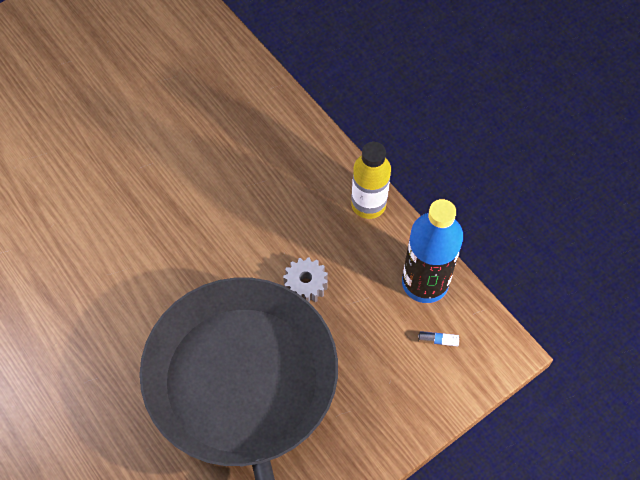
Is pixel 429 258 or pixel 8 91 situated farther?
pixel 8 91

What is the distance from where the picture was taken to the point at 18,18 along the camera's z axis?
1.44m

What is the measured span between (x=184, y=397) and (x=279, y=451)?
0.15 m

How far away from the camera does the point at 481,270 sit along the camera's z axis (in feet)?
7.47

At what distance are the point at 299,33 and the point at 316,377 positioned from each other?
5.270 ft

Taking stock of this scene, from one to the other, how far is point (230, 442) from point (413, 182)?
4.428 ft

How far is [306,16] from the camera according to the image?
2.63 m

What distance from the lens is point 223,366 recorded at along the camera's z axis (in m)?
1.19

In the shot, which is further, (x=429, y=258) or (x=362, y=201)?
(x=362, y=201)

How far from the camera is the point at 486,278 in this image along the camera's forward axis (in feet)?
7.44

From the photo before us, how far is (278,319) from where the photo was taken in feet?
3.99

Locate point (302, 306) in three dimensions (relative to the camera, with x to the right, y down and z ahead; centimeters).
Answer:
(-2.2, 8.3, 118.7)

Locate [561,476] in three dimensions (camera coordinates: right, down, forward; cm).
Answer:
(52.4, 51.3, 205.1)

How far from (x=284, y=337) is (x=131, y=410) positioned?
20.9 cm

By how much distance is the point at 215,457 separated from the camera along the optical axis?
1.11 metres

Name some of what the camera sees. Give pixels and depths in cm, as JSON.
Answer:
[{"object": "gear", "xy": [308, 273], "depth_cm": 123.1}, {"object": "pan", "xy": [239, 373], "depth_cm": 118.2}]

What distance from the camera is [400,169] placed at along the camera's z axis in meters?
2.40

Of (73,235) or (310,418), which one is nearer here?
(310,418)
